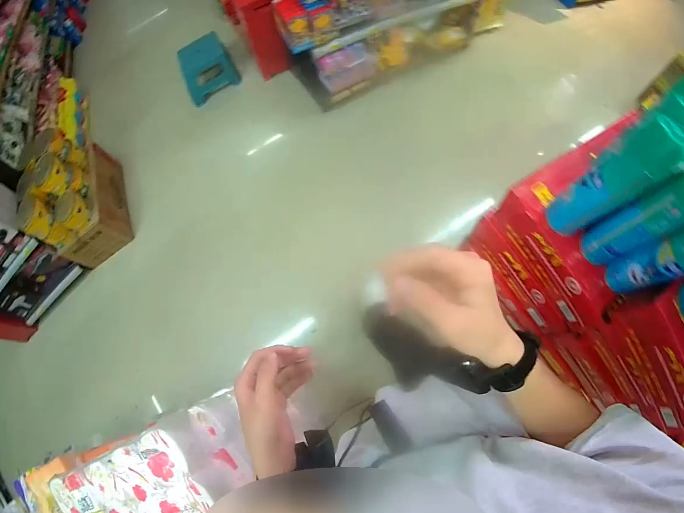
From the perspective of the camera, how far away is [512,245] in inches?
23.37

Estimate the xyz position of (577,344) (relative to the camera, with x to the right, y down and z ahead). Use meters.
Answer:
(0.440, 0.176, 0.569)

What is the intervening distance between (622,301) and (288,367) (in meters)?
0.50

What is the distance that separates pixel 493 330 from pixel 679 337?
33.6 cm

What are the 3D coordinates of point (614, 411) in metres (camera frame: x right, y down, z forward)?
(0.285, 0.177, 0.285)

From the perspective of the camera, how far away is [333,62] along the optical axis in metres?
1.35

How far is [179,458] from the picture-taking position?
0.44 meters

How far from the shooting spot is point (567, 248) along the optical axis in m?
0.48

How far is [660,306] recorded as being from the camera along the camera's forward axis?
0.34 m

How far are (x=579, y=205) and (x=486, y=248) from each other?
0.985ft

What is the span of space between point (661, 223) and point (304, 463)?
506 mm

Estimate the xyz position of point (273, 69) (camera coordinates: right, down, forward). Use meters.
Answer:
(-0.413, -0.988, 1.745)

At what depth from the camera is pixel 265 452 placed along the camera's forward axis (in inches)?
13.22

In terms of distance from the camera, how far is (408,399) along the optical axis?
511 mm

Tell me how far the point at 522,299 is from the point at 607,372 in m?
0.24

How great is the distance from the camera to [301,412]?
92.6 cm

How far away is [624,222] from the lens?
35.8cm
